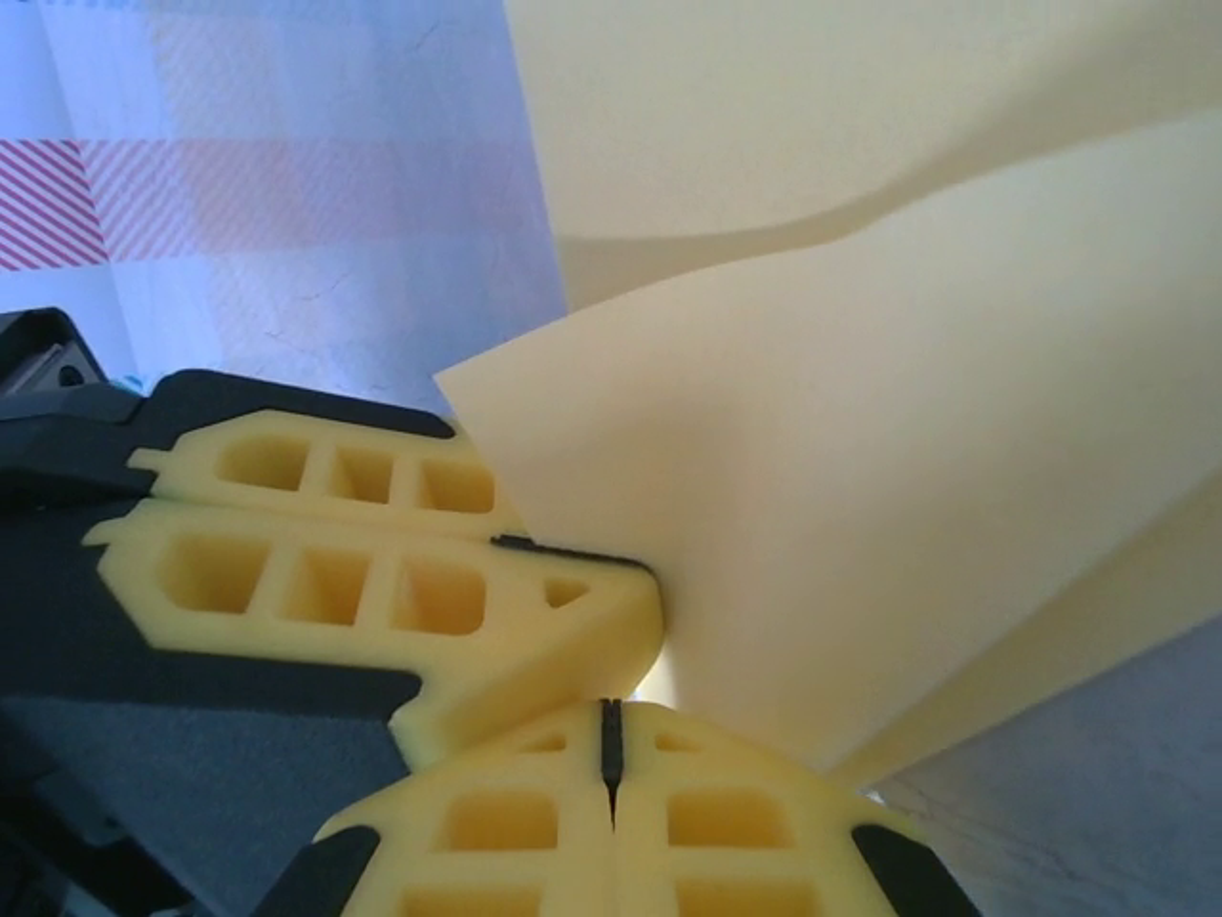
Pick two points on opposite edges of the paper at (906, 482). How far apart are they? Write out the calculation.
Actual span: about 4.1 cm
Endpoints: (829, 245), (965, 663)
Span in the image = sqrt((965 - 829)^2 + (663 - 245)^2) = 440 px
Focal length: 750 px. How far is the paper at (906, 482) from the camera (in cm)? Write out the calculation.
Depth = focal length * actual span / span in the image = 750 * 4.1 / 440 = 7.0 cm
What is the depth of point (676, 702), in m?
0.104
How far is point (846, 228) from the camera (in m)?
0.068
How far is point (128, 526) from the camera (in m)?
0.079
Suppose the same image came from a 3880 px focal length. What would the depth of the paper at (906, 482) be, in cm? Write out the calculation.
Depth = focal length * actual span / span in the image = 3880 * 4.1 / 440 = 36.2 cm
